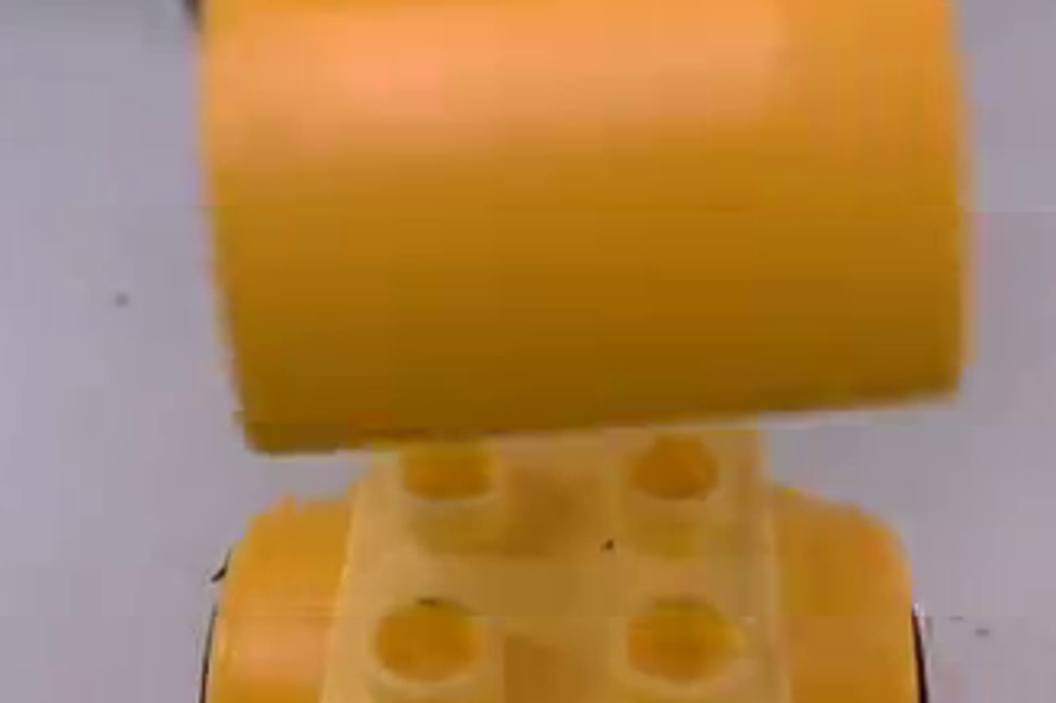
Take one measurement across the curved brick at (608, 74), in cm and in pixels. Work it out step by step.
Physical size ≈ 3.1 cm
Edge pixels: (201, 108), (955, 46)
Size in pixels = √((955 − 201)² + (108 − 46)²) = 757 px
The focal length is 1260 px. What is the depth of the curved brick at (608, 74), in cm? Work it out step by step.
Depth = focal length × physical size / size in pixels = 1260 × 3.1 / 757 = 5.2 cm
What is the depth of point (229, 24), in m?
0.053
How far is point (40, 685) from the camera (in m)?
0.133
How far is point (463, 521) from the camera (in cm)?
8.9
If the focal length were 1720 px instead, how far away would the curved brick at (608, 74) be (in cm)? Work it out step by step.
Depth = focal length × physical size / size in pixels = 1720 × 3.1 / 757 = 7.0 cm
